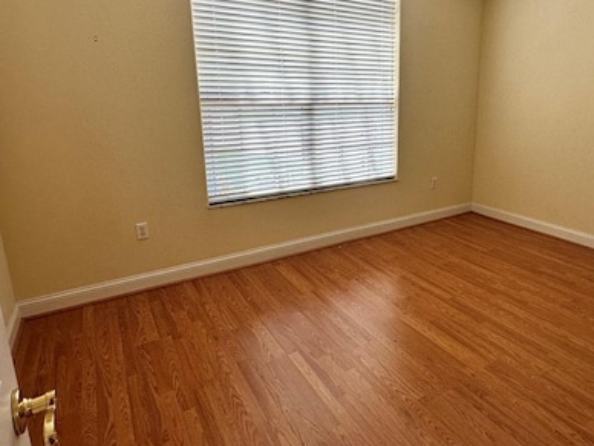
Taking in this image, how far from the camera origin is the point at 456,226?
3952mm

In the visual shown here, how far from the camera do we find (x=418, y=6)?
3360mm

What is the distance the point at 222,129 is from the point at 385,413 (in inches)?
84.1

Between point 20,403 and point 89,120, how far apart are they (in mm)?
2234

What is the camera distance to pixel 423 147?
3839mm

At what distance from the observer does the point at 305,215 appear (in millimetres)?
3447

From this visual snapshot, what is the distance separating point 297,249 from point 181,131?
1326mm

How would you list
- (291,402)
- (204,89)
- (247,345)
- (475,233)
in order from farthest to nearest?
(475,233) > (204,89) > (247,345) > (291,402)

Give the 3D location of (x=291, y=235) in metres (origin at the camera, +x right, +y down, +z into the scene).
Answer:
(-0.01, 0.08, 3.45)

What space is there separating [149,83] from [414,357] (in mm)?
2312

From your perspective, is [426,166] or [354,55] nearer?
[354,55]

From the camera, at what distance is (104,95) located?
2.61 metres

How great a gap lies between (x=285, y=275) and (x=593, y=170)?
2.78m

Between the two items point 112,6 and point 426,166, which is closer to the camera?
point 112,6

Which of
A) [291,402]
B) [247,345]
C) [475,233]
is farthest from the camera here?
[475,233]

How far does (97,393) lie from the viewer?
6.86ft

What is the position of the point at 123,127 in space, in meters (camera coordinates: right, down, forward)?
(-1.06, -0.62, 2.70)

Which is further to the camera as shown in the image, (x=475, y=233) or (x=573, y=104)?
(x=475, y=233)

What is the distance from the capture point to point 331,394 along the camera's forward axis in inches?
74.8

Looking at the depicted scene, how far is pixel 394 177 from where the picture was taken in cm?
378

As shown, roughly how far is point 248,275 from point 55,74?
1.75 m

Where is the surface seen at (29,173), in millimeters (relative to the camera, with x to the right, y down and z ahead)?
(-1494, -309, 2593)

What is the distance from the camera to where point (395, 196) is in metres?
3.84
